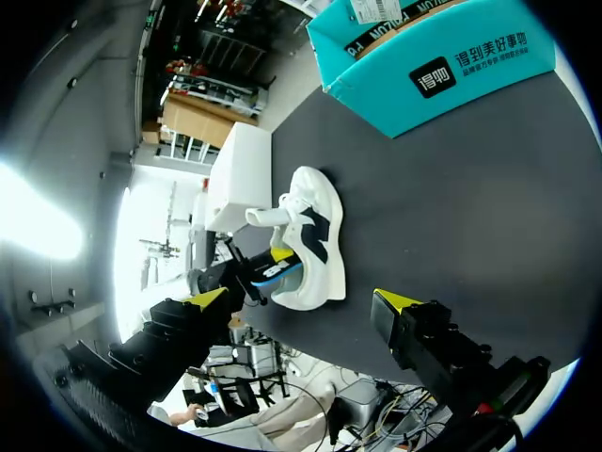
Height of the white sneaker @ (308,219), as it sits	0.150 metres
